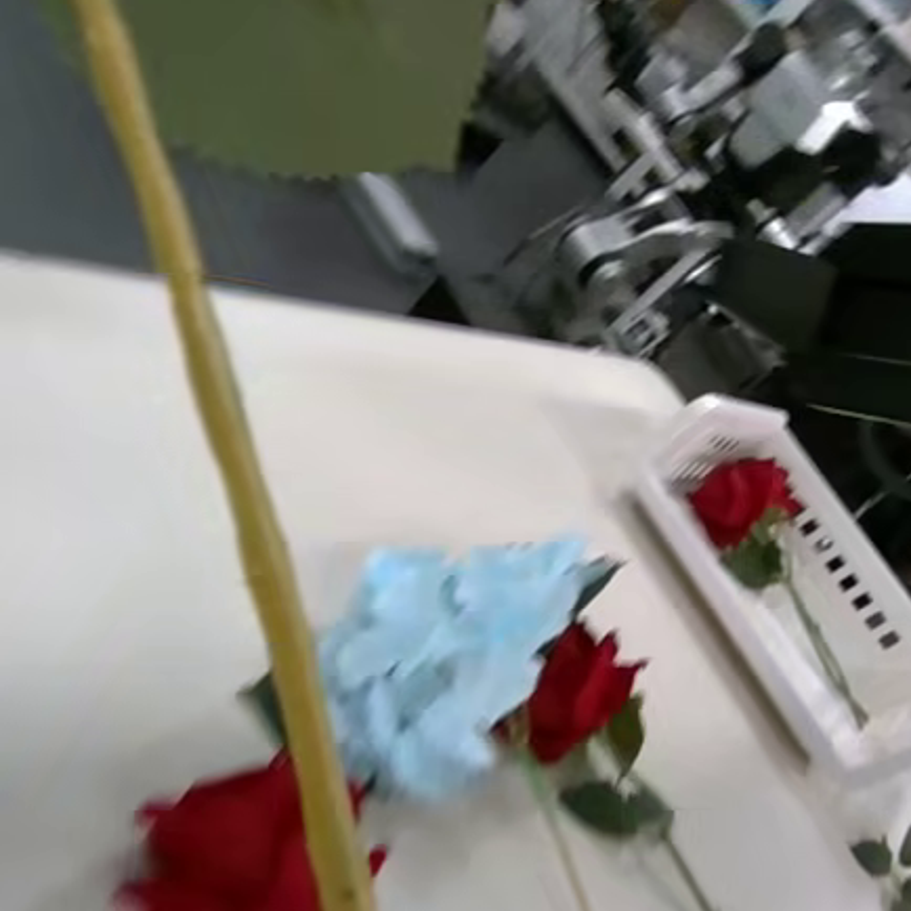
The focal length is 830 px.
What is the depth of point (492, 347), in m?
0.794
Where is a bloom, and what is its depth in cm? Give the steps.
Pixel: (578, 683)
Edge pixels: (545, 763), (608, 635)
Span in pixels = √((608 - 545)² + (763 - 635)²) = 143 px
True span ≈ 8.0 cm
Depth = focal length · true span / span in pixels = 830 · 8.0 / 143 = 46.4 cm
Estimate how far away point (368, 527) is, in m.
0.493
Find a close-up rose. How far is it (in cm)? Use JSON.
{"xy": [231, 870], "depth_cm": 25.6}
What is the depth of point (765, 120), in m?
2.057
